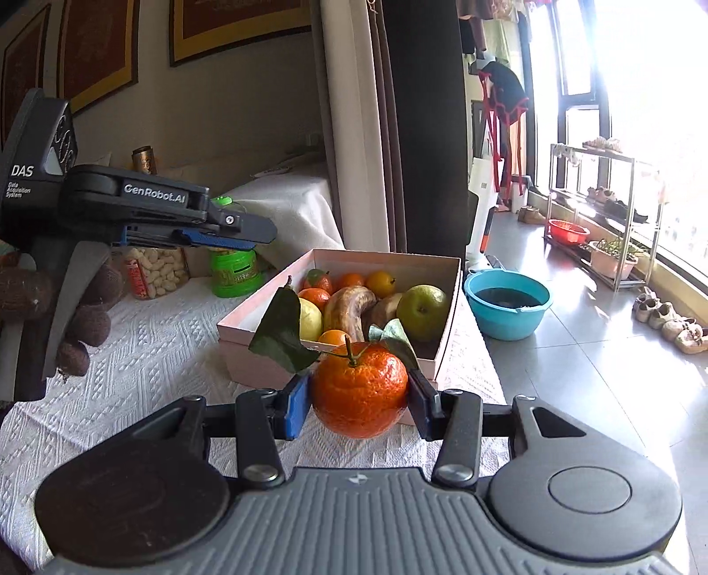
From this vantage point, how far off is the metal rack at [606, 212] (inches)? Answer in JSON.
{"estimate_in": 55.9}

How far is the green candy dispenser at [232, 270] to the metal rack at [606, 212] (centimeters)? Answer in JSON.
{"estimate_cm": 190.1}

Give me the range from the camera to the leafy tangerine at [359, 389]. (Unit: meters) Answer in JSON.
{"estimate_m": 0.110}

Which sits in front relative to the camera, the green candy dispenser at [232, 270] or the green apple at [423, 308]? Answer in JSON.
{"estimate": "green apple"}

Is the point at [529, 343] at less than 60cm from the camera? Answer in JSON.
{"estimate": false}

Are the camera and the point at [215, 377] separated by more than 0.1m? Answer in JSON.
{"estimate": true}

